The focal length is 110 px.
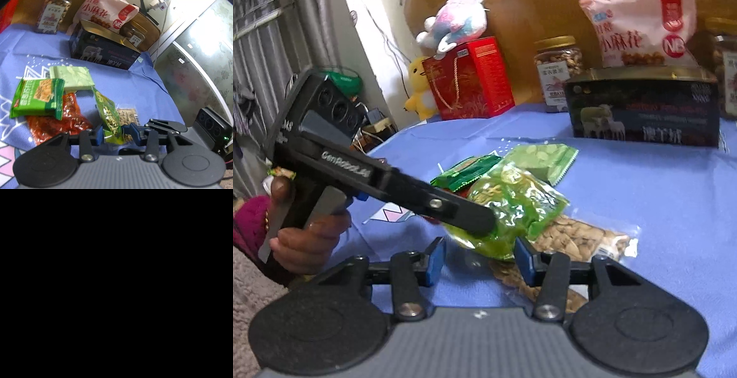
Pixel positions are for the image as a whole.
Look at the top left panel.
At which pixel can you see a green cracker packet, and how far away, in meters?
[38, 97], 0.107 meters

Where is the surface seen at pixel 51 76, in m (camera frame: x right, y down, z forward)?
(-0.116, -0.039, 0.157)

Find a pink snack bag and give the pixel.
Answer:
(104, 13)

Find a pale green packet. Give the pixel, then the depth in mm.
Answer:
(71, 76), 176 mm

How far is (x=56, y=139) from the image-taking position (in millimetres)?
77

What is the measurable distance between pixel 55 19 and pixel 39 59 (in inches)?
7.06

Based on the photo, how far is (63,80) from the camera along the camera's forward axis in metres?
0.144

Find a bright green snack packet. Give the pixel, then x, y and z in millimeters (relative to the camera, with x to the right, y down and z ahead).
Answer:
(108, 114), at (-15, 22, 153)

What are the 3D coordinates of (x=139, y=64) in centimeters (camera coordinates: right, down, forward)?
(9.8, -16.9, 49.6)

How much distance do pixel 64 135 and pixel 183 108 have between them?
63.7cm

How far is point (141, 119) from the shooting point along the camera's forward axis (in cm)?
25.8

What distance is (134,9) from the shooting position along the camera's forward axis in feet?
1.102

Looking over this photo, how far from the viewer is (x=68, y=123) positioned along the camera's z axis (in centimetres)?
13.6

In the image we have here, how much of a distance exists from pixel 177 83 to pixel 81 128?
24.06 inches

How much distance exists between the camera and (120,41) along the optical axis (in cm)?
38.5

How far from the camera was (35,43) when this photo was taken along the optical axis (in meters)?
0.186

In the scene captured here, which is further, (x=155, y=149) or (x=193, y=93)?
(x=193, y=93)

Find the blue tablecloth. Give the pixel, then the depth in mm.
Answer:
(125, 87), 297 mm

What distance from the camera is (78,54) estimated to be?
238 mm

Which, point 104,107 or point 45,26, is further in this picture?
point 45,26

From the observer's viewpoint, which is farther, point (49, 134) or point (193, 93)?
point (193, 93)

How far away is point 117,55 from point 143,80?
0.508ft

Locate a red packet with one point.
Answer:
(57,121)
